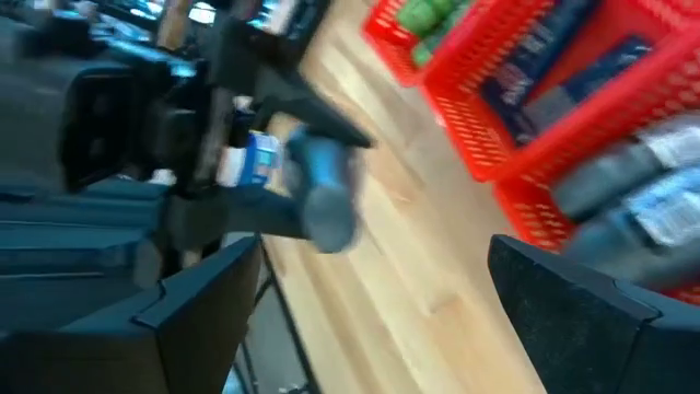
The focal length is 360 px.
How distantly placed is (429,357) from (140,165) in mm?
287

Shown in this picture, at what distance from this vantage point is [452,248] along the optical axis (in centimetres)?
32.2

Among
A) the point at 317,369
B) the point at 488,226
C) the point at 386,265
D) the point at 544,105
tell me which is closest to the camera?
the point at 544,105

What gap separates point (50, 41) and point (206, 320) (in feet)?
0.432

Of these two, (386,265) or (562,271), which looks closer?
(562,271)

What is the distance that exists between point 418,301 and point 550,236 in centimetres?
14.5

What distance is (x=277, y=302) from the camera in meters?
0.526

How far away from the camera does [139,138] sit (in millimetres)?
156

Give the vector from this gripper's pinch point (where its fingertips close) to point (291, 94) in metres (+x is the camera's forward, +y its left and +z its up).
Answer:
(0.033, 0.033, 0.059)

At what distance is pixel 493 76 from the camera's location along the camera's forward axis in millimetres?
298

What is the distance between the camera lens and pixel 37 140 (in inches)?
5.26

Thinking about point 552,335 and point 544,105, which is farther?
point 544,105

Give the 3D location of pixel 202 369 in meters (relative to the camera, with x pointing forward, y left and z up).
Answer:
(0.074, 0.030, -0.036)

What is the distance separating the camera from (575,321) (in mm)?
74

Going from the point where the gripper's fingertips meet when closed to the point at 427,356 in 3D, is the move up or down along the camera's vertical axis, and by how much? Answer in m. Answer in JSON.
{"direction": "down", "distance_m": 0.129}

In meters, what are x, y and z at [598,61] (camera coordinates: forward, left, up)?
(0.229, -0.163, 0.088)

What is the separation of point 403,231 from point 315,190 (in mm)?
254

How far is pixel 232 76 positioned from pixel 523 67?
22.9 centimetres

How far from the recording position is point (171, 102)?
15.2cm

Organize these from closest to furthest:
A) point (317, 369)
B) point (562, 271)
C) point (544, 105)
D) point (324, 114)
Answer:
point (562, 271) → point (324, 114) → point (544, 105) → point (317, 369)

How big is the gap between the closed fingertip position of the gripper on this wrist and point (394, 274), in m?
0.270

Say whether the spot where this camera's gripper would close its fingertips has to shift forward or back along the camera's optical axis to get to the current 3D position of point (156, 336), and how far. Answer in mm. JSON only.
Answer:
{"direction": "back", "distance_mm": 51}

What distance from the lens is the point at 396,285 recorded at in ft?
1.198

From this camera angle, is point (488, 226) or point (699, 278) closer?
point (699, 278)

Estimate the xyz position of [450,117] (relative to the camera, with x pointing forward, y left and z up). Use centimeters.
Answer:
(28.6, -8.2, 6.4)

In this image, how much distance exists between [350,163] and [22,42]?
0.124 m

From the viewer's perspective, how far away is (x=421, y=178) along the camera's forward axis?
359 millimetres
